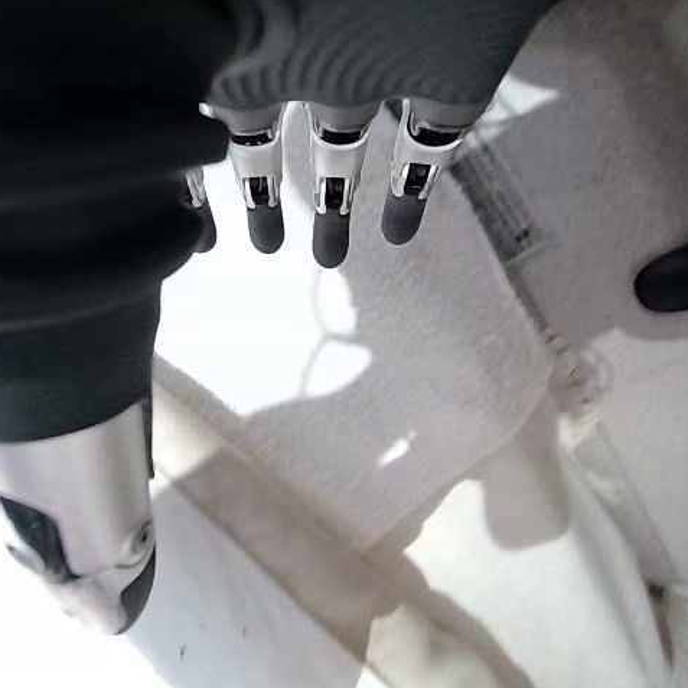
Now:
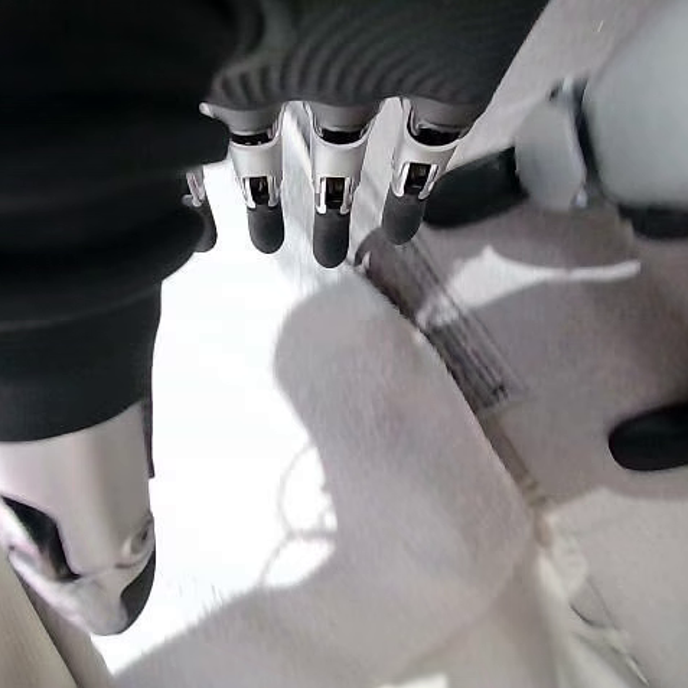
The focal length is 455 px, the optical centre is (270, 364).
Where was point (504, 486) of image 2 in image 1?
[528, 329]
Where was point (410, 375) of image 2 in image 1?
[437, 209]
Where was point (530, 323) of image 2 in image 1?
[561, 158]
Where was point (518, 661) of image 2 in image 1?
[535, 489]
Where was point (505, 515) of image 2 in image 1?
[529, 355]
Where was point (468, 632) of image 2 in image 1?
[489, 463]
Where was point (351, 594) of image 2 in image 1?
[377, 431]
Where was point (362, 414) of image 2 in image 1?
[387, 250]
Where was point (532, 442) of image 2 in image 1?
[554, 290]
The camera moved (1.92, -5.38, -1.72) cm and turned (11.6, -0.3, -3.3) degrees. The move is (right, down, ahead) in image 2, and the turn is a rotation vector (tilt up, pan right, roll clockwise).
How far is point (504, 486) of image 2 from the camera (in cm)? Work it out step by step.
Same point in image 1: (528, 329)
Lens distortion: small
Corrected for the turn = (528, 329) rotated by (-11.6, 0.3, 3.3) degrees = (532, 437)
Shift in y = 437 − 486 = -49 px
Pixels from centre = 437 − 364 = 73 px
Depth = (focal length × move down − pixels from centre × move ahead) / shift = (455 × (-5.38) − 73 × (-1.72)) / (-49) = (-2447.9 − (-125.56)) / (-49) = -2322.34 / (-49) = 47.4 cm
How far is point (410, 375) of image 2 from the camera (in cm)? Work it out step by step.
Same point in image 1: (437, 209)
Lens distortion: small
Corrected for the turn = (437, 209) rotated by (-11.6, 0.3, 3.3) degrees = (438, 316)
Shift in y = 316 − 375 = -59 px
Pixels from centre = 316 − 364 = -48 px
Depth = (focal length × move down − pixels from centre × move ahead) / shift = (455 × (-5.38) − (-48) × (-1.72)) / (-59) = (-2447.9 − 82.56) / (-59) = -2530.46 / (-59) = 42.9 cm
